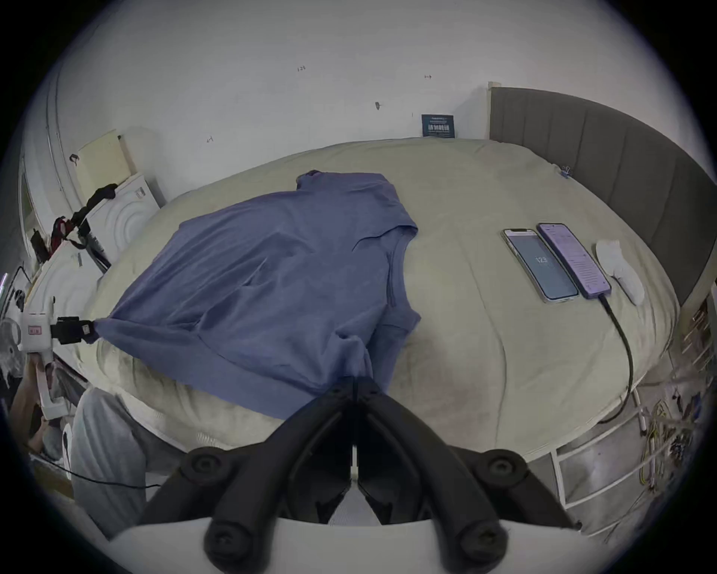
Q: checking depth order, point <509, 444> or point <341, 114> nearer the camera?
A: point <509, 444>
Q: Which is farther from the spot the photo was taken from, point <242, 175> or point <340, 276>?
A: point <242, 175>
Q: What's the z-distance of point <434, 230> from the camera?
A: 29.9 centimeters
